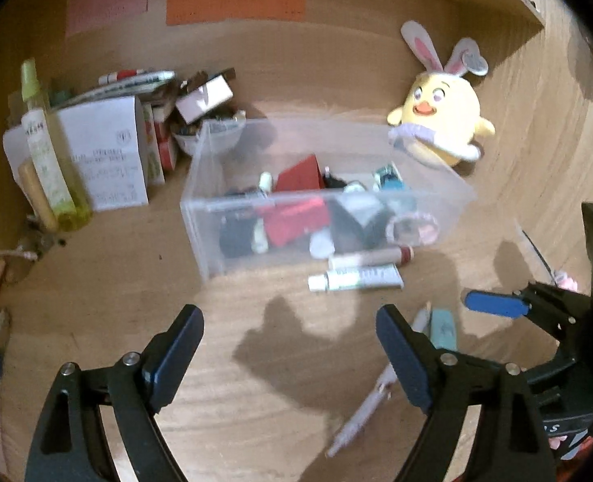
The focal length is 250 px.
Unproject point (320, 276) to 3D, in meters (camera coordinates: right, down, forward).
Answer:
(0.019, 0.028, 0.194)

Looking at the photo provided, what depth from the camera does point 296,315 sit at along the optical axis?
17.9 cm

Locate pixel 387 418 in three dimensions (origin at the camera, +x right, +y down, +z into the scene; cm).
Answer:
(6.1, 11.6, 12.5)

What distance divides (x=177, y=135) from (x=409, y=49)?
1.417 ft

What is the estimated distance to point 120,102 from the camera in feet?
0.561

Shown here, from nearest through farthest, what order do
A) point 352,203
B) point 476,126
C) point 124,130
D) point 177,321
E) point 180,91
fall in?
point 177,321, point 352,203, point 124,130, point 180,91, point 476,126

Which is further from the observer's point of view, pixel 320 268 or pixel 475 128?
pixel 475 128

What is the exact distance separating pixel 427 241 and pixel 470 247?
0.079 m

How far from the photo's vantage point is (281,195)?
155mm

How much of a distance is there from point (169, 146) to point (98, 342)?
24.1 centimetres

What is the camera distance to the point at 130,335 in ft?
0.489

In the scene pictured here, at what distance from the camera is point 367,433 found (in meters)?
0.118

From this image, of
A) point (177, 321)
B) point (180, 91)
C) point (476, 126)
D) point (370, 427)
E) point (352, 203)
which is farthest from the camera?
point (476, 126)

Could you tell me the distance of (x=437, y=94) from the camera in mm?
302

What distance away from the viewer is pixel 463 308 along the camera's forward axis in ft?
0.620

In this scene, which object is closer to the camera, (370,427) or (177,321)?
(177,321)

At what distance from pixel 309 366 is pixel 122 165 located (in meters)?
0.271

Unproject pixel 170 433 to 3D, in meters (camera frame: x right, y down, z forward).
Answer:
(-0.077, 0.120, 0.106)

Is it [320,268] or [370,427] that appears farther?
[320,268]

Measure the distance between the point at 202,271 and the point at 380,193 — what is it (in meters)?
0.147

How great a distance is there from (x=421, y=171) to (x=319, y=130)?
136 millimetres

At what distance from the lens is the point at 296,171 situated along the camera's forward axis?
275 mm

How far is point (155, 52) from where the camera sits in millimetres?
242
